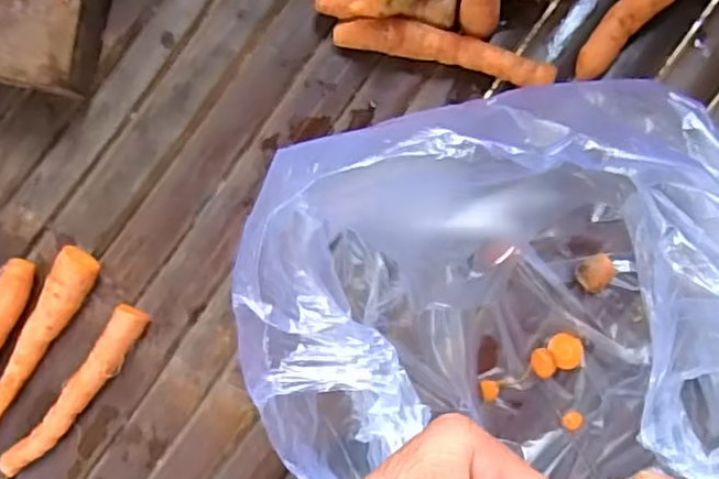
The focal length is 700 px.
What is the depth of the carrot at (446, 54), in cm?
35.6
